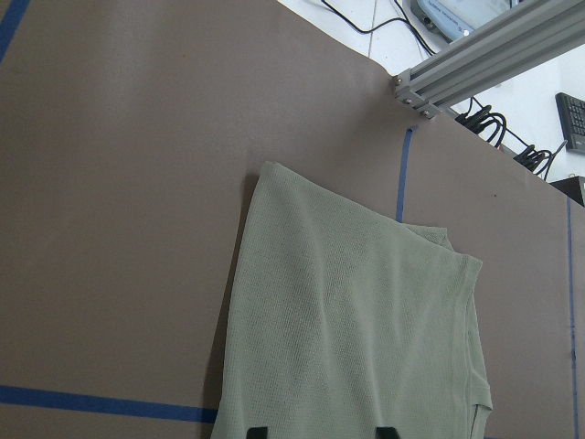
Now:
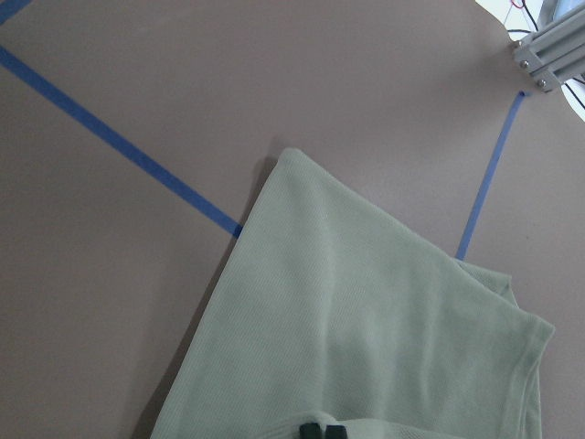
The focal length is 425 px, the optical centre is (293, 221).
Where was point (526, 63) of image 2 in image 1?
[409, 100]
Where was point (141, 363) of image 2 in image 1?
out of view
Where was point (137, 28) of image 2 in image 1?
[27, 263]
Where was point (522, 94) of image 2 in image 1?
[410, 129]
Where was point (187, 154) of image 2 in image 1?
[129, 371]
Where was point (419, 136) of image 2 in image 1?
[333, 225]
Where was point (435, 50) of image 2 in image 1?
[326, 123]
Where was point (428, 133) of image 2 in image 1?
[340, 218]
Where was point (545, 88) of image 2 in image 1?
[428, 116]
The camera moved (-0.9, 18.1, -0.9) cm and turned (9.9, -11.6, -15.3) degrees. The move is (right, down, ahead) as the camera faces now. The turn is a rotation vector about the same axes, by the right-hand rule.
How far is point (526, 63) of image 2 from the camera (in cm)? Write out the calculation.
Same point in image 1: (409, 100)
Lens distortion: small
With the camera's turn undone = (409, 100) rotated by (-9.9, 11.6, 15.3) degrees = (523, 217)
Disparity in y = 217 - 63 = 154 px
Pixels from centre = 217 - 221 = -4 px
Depth = (focal length * move down - pixels from centre * move ahead) / disparity = (425 * 18.1 - (-4) * (-0.9)) / 154 = (7692.5 - 3.6) / 154 = 7688.9 / 154 = 49.9 cm
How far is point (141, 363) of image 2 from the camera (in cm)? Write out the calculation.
Same point in image 1: out of view, so can't triangulate
Depth ~ 26.8 cm
